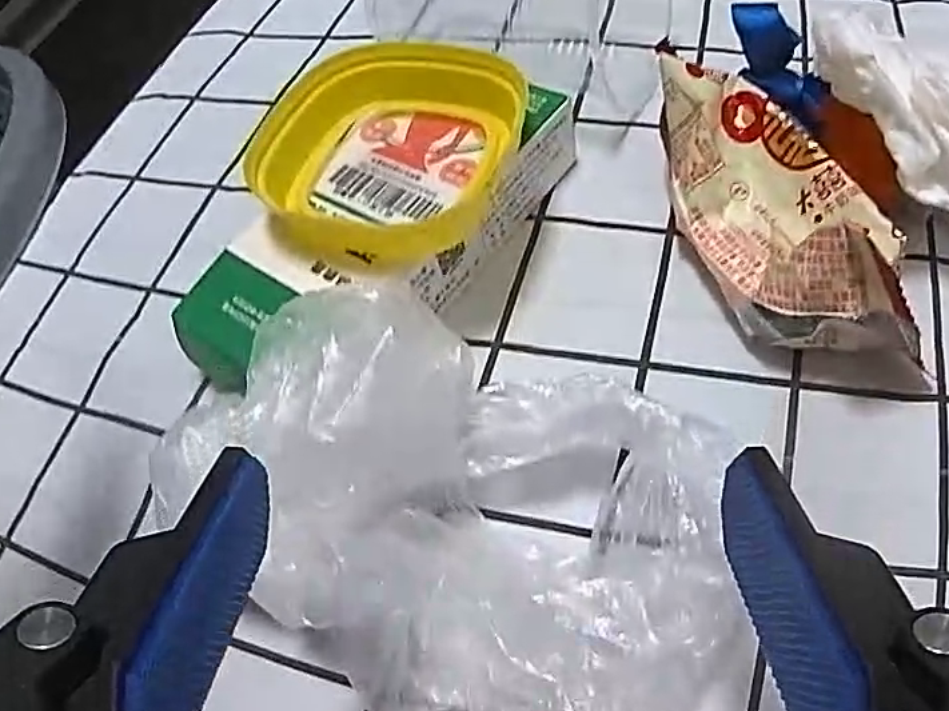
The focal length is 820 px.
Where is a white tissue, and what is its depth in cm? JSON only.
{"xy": [945, 114], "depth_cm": 19.3}
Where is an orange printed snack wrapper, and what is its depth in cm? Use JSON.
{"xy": [797, 247], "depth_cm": 19.3}
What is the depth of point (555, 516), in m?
0.182
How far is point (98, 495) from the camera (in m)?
0.200
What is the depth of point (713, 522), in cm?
17.4
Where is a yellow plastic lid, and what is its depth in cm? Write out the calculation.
Pixel: (374, 163)
Endpoints: (260, 124), (497, 172)
Apparent span = √((497 − 260)² + (172 − 124)²) = 242 px
True span ≈ 6.9 cm
Depth = focal length × true span ÷ apparent span = 820 × 6.9 ÷ 242 = 23.4 cm
